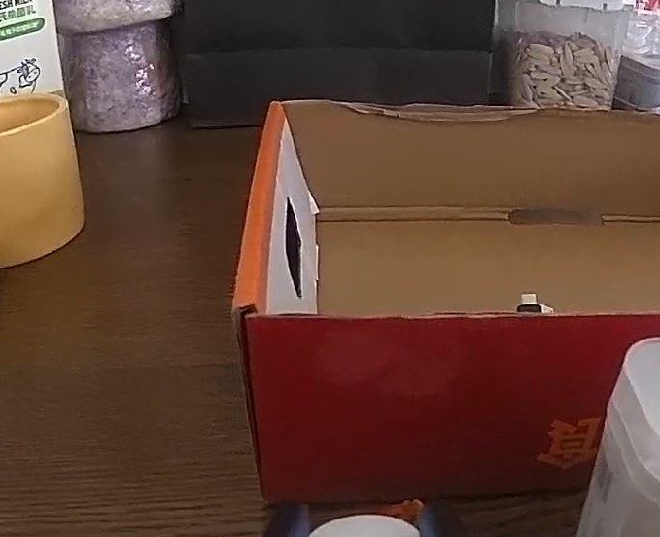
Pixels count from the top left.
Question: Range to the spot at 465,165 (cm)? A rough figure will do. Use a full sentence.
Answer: From the lens, the spot at 465,165 is about 40 cm away.

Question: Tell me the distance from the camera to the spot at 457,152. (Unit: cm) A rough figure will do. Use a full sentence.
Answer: The distance between the lens and the spot at 457,152 is 40 cm.

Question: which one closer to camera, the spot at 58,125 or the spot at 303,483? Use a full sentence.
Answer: Of the spot at 58,125 and the spot at 303,483, the one in front from the camera's view is the spot at 303,483.

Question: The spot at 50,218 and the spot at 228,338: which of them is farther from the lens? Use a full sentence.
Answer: Of the spot at 50,218 and the spot at 228,338, the one with the larger depth is the spot at 50,218.

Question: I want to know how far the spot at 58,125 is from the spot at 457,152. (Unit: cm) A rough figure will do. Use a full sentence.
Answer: The actual distance between the spot at 58,125 and the spot at 457,152 is close to 22 cm.

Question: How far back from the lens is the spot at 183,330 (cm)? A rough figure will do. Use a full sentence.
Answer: The spot at 183,330 lies at roughly 32 cm from the camera.

